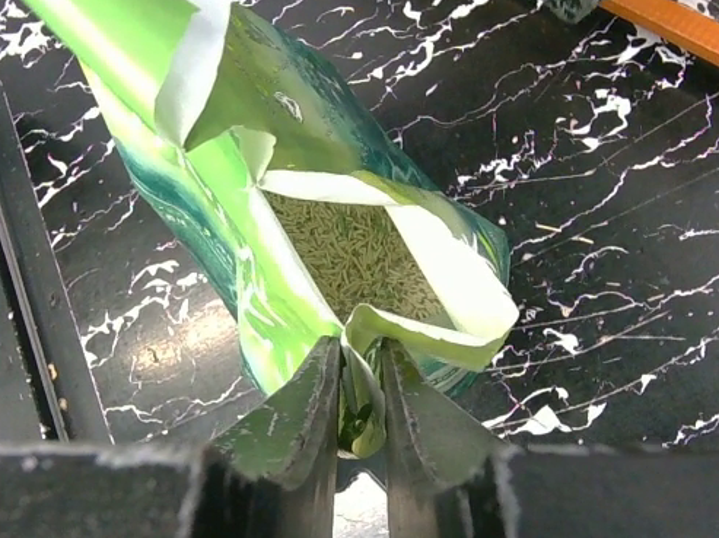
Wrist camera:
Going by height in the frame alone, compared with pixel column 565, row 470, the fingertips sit higher.
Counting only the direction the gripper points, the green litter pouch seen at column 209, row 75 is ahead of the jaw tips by 6 millimeters.
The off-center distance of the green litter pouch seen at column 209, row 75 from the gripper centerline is 25 millimeters left.
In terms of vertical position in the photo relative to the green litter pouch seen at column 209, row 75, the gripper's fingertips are further down.
